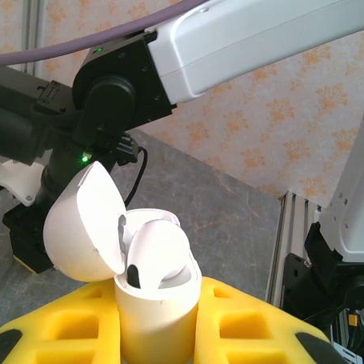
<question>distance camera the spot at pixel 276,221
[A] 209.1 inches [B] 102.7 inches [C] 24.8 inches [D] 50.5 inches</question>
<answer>C</answer>
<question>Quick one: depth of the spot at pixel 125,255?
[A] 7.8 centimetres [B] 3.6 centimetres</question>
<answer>A</answer>
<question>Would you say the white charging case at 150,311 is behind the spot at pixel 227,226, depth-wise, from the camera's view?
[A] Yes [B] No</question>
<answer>B</answer>
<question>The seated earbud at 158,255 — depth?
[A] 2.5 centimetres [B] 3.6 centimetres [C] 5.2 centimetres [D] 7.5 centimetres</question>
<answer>D</answer>
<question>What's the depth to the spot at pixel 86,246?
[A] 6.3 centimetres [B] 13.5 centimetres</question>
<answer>A</answer>
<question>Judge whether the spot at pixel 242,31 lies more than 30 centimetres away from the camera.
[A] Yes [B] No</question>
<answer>B</answer>
